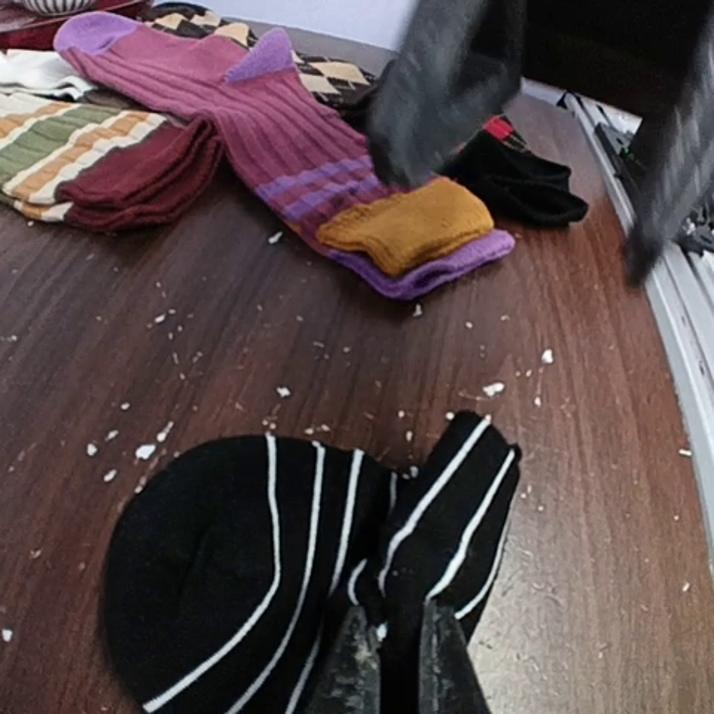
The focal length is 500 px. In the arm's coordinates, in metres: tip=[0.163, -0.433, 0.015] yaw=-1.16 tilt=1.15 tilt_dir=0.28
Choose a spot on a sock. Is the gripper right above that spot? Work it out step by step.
Sock: at (296, 155)
Going straight down, the gripper lands at: (398, 626)
Offset right in the image ≈ -0.048 m
Offset up in the image ≈ 0.195 m
Image right, in the arm's axes = (cos(yaw), sin(yaw)) = (cos(-1.16), sin(-1.16)) = (0.399, -0.917)
Image up, in the arm's axes = (-sin(yaw), cos(yaw)) = (0.917, 0.399)
Move = offset right × image right + offset up × image up = -0.048 × (0.399, -0.917) + 0.195 × (0.917, 0.399) = (0.160, 0.122) m
New position = tip + move = (0.163, -0.433) + (0.160, 0.122) = (0.323, -0.311) m
Length of the move = √(0.160² + 0.122²) = 0.201 m
Lined up (within 0.02 m)? 0.201 ≥ 0.02, so no
